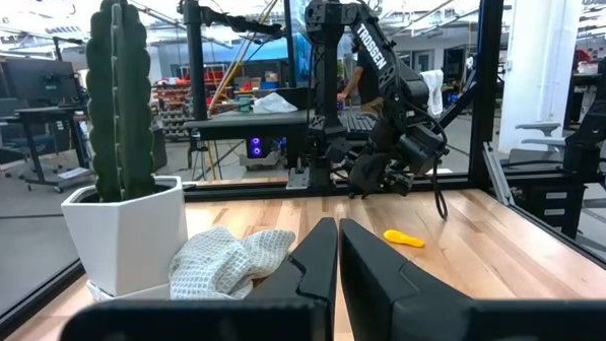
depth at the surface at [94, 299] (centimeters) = 43.2
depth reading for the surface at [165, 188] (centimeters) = 45.6
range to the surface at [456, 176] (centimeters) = 80.1
